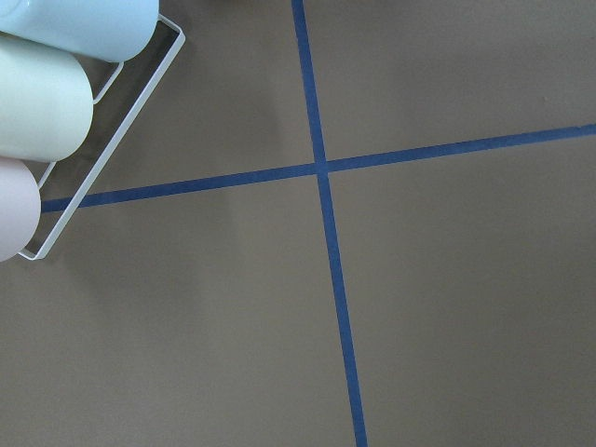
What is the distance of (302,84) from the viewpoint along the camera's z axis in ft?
1.24

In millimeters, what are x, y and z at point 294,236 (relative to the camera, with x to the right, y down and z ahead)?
(-3, 9, 379)

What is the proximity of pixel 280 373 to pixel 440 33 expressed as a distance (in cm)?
33.0

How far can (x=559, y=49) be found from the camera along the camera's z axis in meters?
0.39

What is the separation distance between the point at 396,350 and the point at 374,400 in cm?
4.8

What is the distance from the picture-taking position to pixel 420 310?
1.259 feet

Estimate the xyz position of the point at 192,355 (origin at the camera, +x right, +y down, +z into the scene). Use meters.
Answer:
(-0.092, 0.112, 0.377)

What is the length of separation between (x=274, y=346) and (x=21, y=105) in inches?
10.18

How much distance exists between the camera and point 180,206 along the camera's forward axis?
0.37 meters

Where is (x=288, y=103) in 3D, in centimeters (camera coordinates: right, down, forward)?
(-0.9, -10.6, 37.7)

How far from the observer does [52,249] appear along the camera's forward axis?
37.0 cm

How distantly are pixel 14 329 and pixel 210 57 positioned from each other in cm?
28.8

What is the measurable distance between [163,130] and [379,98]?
190 millimetres

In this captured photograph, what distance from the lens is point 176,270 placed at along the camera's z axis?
14.76 inches

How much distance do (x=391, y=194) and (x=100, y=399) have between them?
310 millimetres

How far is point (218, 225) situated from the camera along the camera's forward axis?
376 millimetres

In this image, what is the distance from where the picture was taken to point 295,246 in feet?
1.24

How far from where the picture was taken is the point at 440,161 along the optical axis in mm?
383
